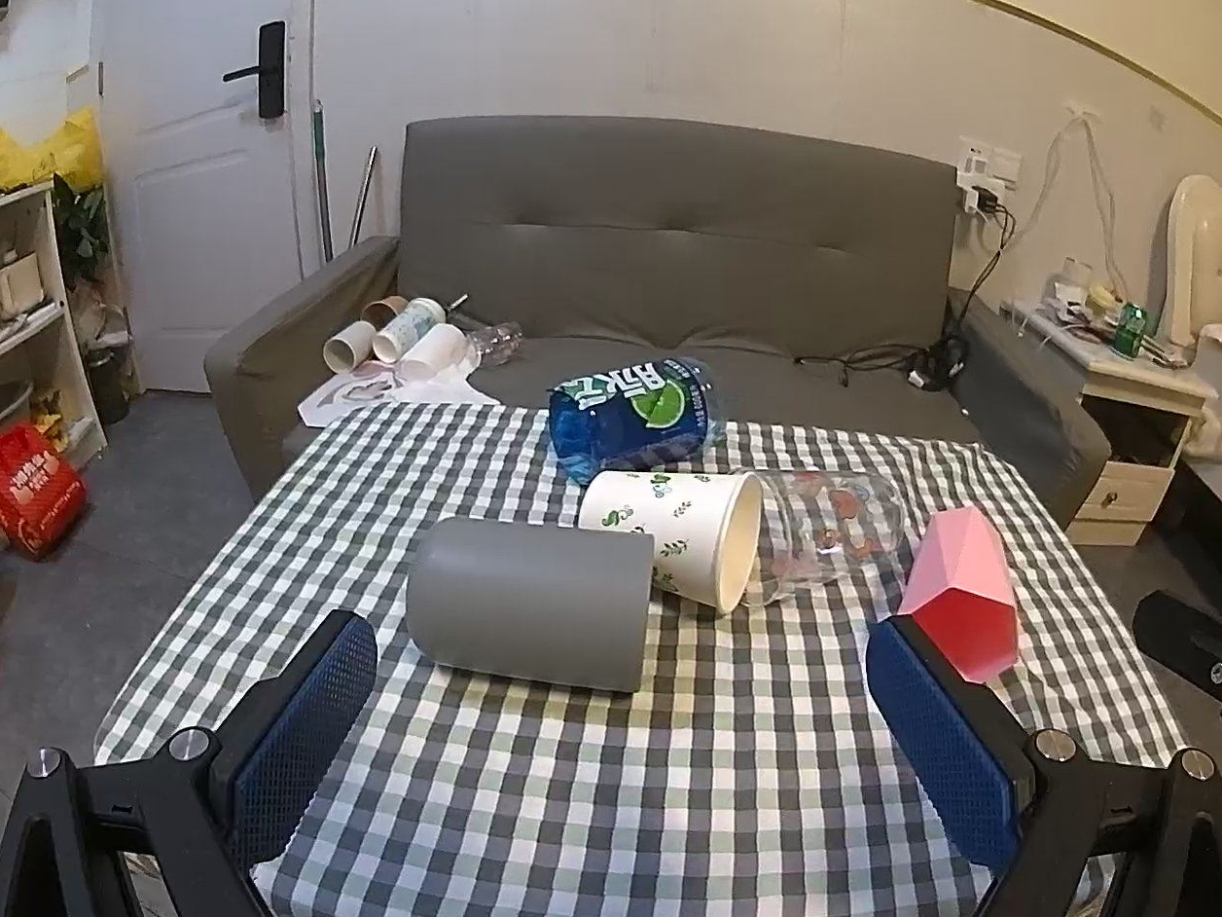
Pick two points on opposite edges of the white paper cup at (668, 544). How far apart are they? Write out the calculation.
Physical span ≈ 5.8 cm
Opposite edges: (667, 589), (671, 473)
Apparent span = √((671 − 667)² + (589 − 473)²) = 116 px
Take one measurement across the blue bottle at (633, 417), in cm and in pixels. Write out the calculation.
Physical span ≈ 11.6 cm
Opposite edges: (551, 438), (716, 397)
Apparent span = √((716 − 551)² + (438 − 397)²) = 170 px
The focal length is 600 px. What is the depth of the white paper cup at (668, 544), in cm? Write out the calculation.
Distance = focal length × physical span ÷ apparent span = 600 × 5.8 ÷ 116 = 30.0 cm
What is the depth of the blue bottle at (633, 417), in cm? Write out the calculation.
Distance = focal length × physical span ÷ apparent span = 600 × 11.6 ÷ 170 = 40.9 cm
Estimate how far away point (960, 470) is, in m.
0.431
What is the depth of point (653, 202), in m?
1.098
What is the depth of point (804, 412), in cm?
95.1
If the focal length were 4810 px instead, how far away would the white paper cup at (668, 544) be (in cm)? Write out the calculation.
Distance = focal length × physical span ÷ apparent span = 4810 × 5.8 ÷ 116 = 240.5 cm
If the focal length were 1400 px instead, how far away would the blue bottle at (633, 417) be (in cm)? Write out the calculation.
Distance = focal length × physical span ÷ apparent span = 1400 × 11.6 ÷ 170 = 95.5 cm
